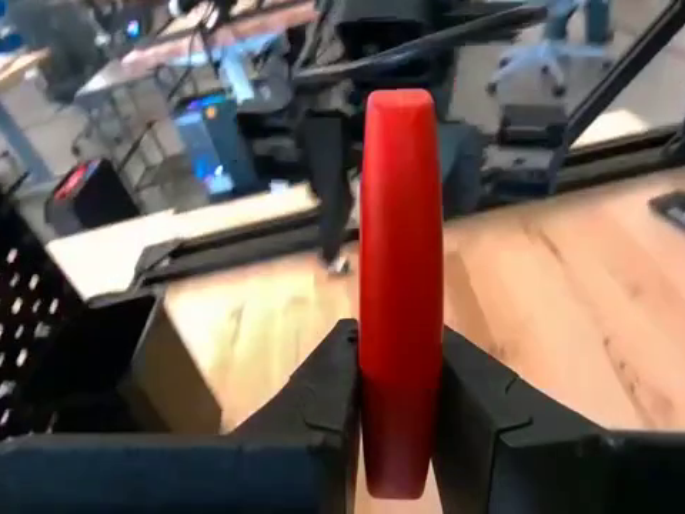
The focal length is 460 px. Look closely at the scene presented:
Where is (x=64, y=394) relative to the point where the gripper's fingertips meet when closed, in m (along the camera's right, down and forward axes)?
(-0.201, 0.073, 0.206)

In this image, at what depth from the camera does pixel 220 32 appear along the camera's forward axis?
1793 mm

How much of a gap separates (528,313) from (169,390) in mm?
325

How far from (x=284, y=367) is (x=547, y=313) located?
0.262 metres

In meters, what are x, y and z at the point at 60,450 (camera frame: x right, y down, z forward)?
(-0.021, 0.015, 0.035)

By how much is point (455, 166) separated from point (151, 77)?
227.9 cm

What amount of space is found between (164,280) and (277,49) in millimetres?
2217

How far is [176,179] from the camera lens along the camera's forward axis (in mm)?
2842

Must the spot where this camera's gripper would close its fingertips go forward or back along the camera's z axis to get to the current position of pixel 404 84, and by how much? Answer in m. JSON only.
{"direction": "forward", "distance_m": 0.140}

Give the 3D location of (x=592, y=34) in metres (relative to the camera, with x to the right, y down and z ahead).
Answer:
(1.593, -1.410, 2.884)

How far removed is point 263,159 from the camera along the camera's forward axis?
291mm

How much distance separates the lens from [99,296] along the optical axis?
0.633 meters

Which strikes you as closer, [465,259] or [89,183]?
[465,259]

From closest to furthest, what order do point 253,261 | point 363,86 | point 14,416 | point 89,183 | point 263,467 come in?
point 263,467 < point 363,86 < point 14,416 < point 253,261 < point 89,183

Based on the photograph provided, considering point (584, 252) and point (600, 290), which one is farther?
point (584, 252)

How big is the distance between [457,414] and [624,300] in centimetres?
42.7

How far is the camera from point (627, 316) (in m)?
0.410

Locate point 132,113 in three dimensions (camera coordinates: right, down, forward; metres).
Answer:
(-1.513, -1.032, 3.356)

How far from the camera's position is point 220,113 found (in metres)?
2.194

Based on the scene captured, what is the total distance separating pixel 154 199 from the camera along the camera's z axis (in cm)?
274.6

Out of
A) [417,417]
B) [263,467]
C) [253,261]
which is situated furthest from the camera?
[253,261]

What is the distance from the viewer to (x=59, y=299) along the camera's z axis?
0.358m

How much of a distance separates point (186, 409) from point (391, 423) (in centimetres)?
30.7

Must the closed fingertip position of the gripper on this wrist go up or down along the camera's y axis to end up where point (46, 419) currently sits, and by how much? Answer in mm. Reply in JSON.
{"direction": "down", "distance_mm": 79}

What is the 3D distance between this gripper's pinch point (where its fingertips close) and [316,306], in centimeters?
41.8

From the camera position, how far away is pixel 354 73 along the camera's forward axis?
0.791 feet
